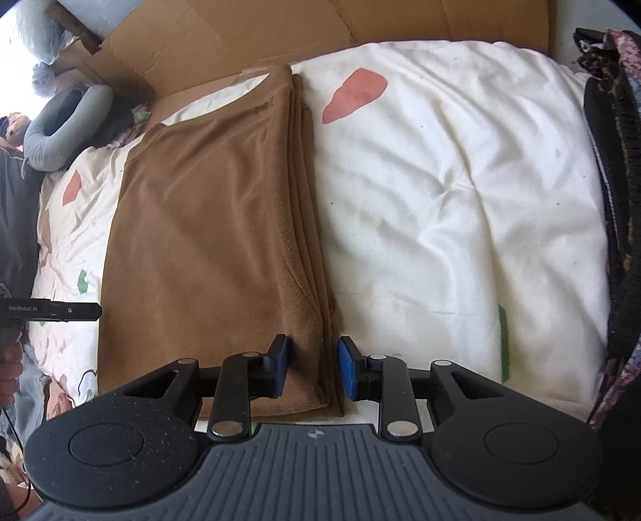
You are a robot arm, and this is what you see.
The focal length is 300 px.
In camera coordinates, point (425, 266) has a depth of 16 centimetres.
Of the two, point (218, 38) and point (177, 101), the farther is point (177, 101).
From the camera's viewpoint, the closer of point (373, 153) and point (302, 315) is point (302, 315).
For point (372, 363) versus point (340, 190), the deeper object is point (340, 190).
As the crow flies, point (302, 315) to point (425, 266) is 8 centimetres.
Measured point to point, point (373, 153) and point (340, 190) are 4 centimetres apart.
